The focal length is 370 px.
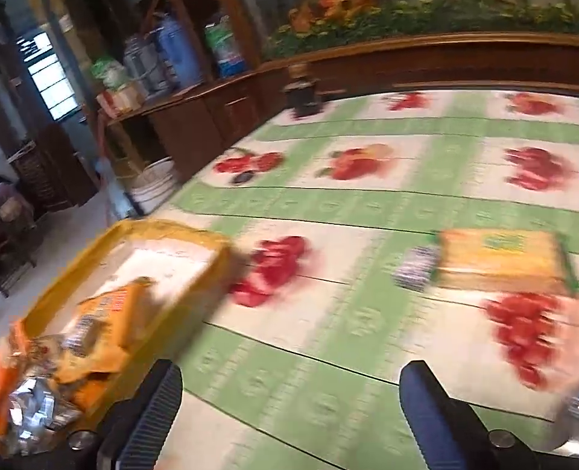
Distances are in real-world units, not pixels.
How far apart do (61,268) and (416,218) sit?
274.2 centimetres

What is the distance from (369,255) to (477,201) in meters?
0.113

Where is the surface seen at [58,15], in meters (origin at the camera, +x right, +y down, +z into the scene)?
(-1.312, -1.306, 1.558)

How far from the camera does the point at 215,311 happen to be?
29.5 centimetres

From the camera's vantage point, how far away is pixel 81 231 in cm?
281.7

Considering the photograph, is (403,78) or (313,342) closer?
(313,342)

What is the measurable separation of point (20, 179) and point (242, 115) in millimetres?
3898

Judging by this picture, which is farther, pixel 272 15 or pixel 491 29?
pixel 272 15

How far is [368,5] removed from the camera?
1082 mm

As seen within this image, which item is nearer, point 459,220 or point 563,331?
point 563,331

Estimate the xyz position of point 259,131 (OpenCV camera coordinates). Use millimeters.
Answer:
(-52, -178, 622)

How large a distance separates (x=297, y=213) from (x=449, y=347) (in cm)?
21.4

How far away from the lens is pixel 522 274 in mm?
199

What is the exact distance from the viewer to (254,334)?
0.261 metres

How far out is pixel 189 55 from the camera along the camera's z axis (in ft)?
4.910

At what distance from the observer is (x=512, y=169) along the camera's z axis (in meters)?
0.318

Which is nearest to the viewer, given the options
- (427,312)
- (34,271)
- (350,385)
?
(350,385)

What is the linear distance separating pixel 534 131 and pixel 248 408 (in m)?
0.421

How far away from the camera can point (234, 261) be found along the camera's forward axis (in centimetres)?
30.8

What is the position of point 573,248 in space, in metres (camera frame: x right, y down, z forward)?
(0.212, 0.005, 0.218)

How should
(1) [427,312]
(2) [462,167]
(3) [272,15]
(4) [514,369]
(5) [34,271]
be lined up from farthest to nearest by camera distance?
(5) [34,271]
(3) [272,15]
(2) [462,167]
(1) [427,312]
(4) [514,369]

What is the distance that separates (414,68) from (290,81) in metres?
0.492

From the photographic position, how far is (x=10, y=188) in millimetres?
2703
